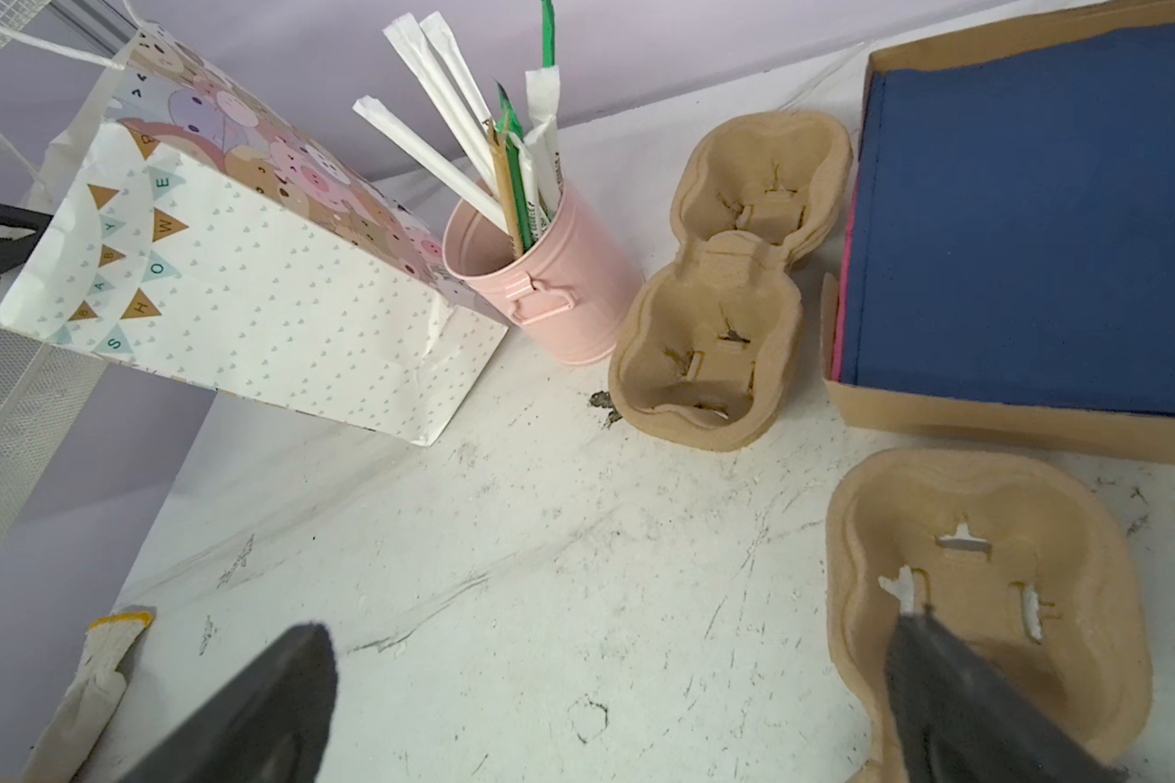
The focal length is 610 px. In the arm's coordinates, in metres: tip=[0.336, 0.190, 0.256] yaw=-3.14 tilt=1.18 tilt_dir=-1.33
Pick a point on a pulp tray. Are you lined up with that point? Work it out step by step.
Pulp tray: at (1076, 531)
Spot straight below the gripper: (873, 737)
Gap right in the image ≈ 0.097 m
Gap up in the image ≈ 0.056 m
Image right, in the arm's axes = (cos(yaw), sin(yaw)) = (cos(-3.14), sin(-3.14)) = (-1.000, -0.002)
Image up, in the arm's axes = (-sin(yaw), cos(yaw)) = (0.002, -1.000)
Move = gap right × image right + gap up × image up = 0.097 × (-1.000, -0.002) + 0.056 × (0.002, -1.000) = (-0.097, -0.056) m
Target = tip + move = (0.336, 0.190) + (-0.097, -0.056) = (0.239, 0.134) m
Distance to move = √((-0.097)² + (-0.056)²) = 0.112 m
Lined up (within 0.02 m)? 0.112 ≥ 0.02, so no
